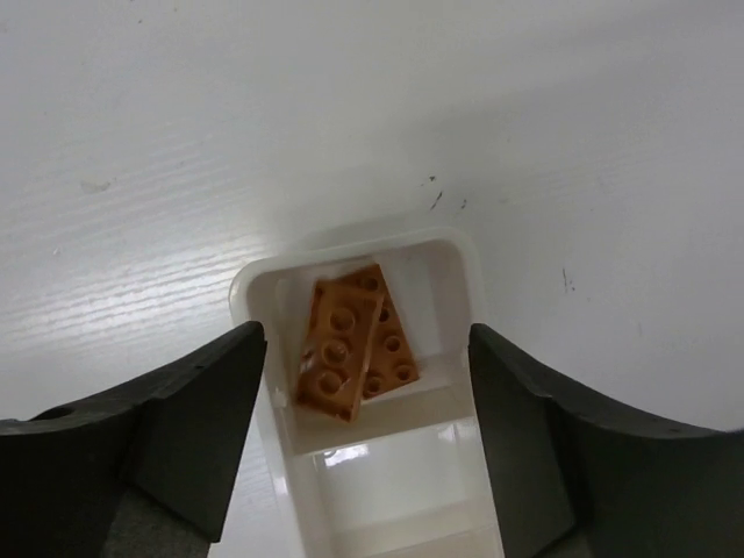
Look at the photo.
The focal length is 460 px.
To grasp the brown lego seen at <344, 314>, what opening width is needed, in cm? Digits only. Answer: 3.0
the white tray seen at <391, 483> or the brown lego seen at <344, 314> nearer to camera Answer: brown lego
